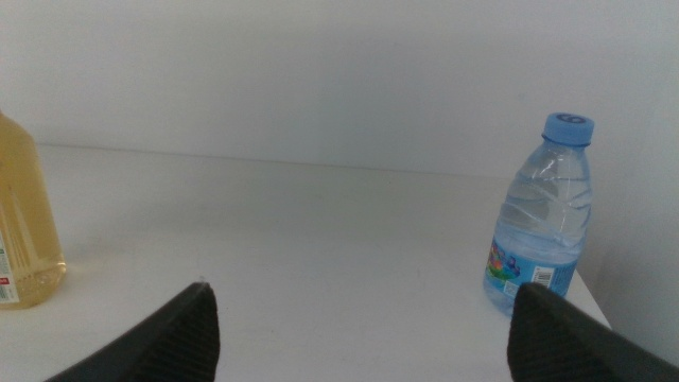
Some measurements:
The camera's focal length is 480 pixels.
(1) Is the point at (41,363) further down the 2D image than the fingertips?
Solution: yes
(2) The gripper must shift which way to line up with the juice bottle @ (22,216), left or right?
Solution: left
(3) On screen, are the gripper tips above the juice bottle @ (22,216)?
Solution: no
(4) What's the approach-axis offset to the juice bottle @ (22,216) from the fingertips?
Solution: approx. 22.4 centimetres
